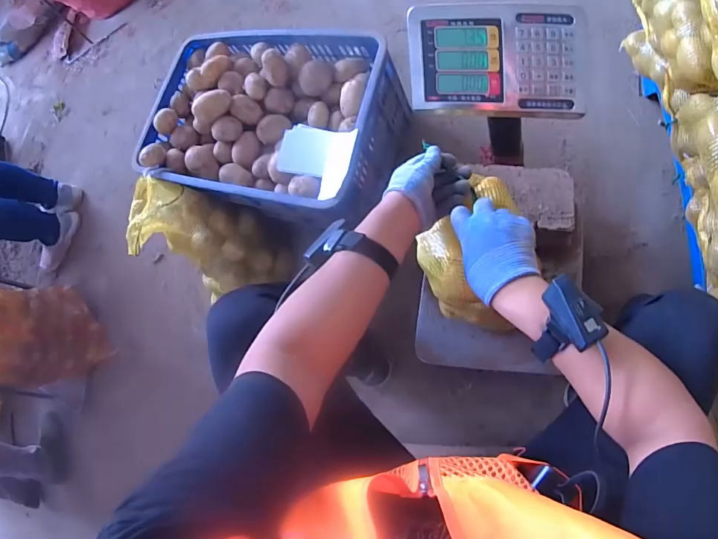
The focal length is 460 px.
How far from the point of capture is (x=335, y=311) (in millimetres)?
446

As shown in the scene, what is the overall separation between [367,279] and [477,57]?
349 mm

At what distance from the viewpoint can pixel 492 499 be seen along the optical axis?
29.4 centimetres

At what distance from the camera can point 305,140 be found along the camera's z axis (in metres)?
0.80

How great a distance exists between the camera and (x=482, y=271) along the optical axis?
47.8 cm

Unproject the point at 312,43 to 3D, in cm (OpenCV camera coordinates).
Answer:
(-9.3, -44.5, 82.8)

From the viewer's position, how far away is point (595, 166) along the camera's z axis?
85.3 centimetres

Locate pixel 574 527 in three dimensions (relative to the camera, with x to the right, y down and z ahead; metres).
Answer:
(0.139, 0.176, 0.244)

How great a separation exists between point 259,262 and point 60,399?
839mm

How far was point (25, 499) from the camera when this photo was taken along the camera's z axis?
108.8 centimetres

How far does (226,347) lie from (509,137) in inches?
23.57

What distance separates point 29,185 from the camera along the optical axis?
1.18 meters

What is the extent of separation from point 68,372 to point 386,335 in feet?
3.00

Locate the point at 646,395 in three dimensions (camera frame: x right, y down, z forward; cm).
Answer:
(25.5, 12.3, 34.3)

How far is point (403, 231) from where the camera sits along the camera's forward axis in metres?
0.52

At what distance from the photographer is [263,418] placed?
333 millimetres
